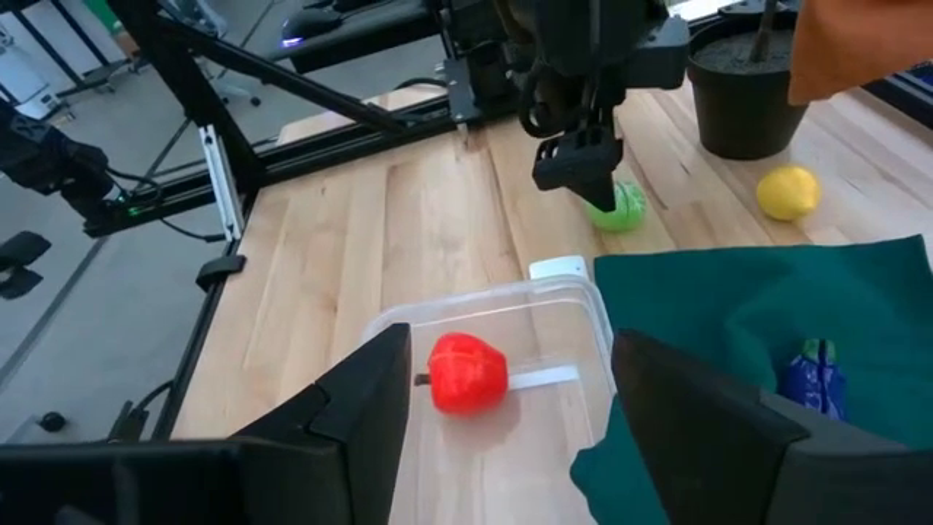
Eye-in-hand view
**Question:** To list the red tomato at [468, 369] after the lemon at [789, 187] when naming things across the image from one edge to the other, which edge, left or right, do you begin at?
**Answer:** right

**Question:** Does the teal cloth at [734, 304] appear somewhere other than left of the photo's centre?
**Answer:** yes

**Question:** In normalised coordinates running from -1 at the right edge to +1 at the left edge, is the lemon's horizontal coordinate negative or positive?
**Answer:** negative

**Question:** If you convert top-origin pixel y to y-up coordinates using y' = height - y, which has the smaller y', the red tomato at [468, 369] or the lemon?
**Answer:** the red tomato

**Question:** Reading the image line by line, starting at the top like a page of text, which of the lemon or the red tomato at [468, 369] comes earlier?
**Answer:** the lemon

